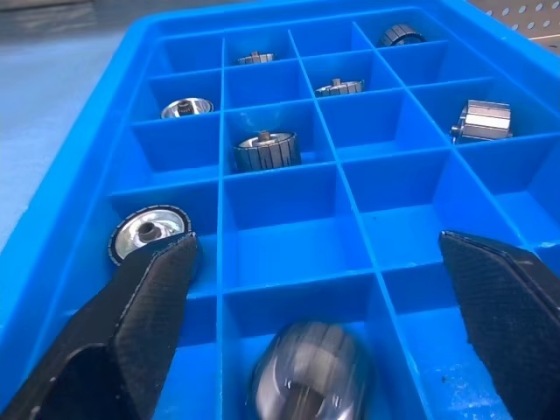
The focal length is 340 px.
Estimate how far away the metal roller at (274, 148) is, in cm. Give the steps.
Physical span ≈ 3.4 cm
Edge pixels: (235, 154), (298, 145)
Span in the image = sqrt((298 - 235)^2 + (154 - 145)^2) = 64 px
Depth = focal length * physical span / span in the image = 340 * 3.4 / 64 = 18.1 cm
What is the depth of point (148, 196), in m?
0.152
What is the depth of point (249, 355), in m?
0.126
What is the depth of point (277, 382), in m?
0.102
